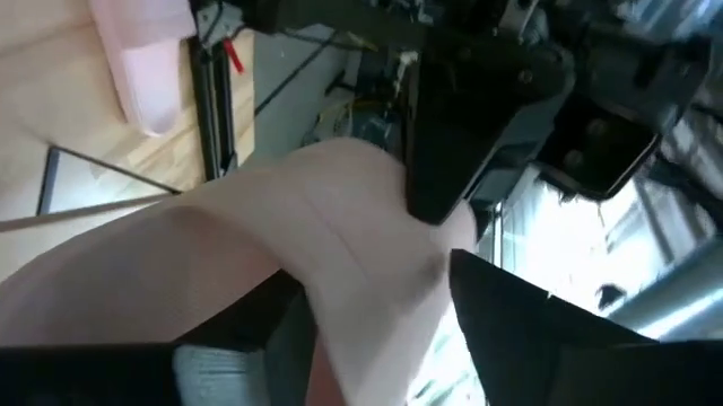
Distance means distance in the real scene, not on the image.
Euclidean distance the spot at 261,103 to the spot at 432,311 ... 301cm.
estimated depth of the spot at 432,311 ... 12cm.
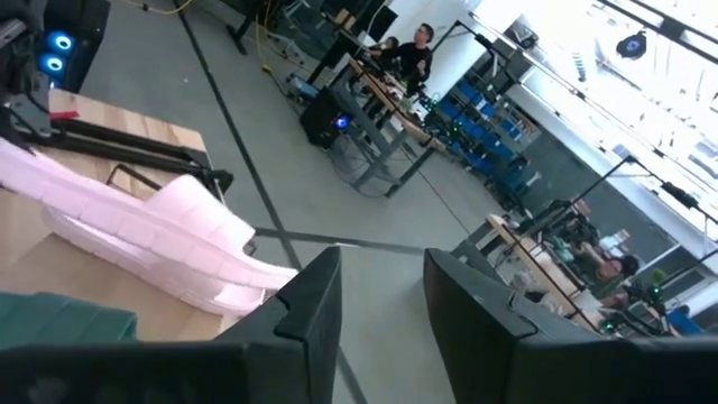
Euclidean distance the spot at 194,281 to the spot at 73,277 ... 11cm.
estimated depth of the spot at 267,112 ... 366cm.
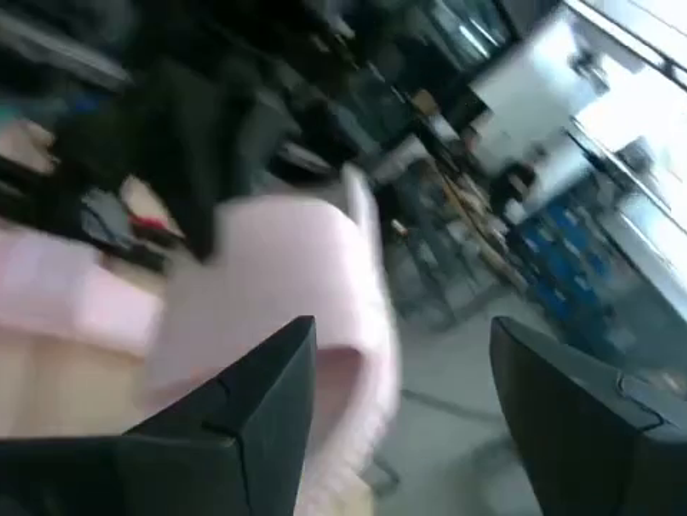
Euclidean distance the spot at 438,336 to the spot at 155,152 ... 378cm.
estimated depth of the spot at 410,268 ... 369cm.
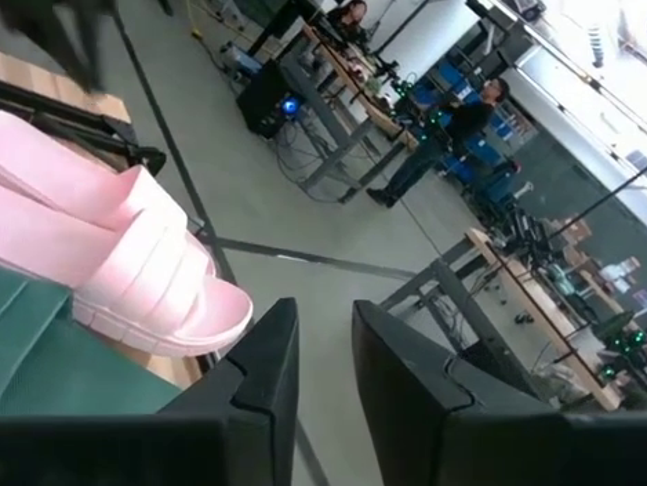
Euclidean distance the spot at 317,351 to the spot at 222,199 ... 105cm.
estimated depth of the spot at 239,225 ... 262cm.
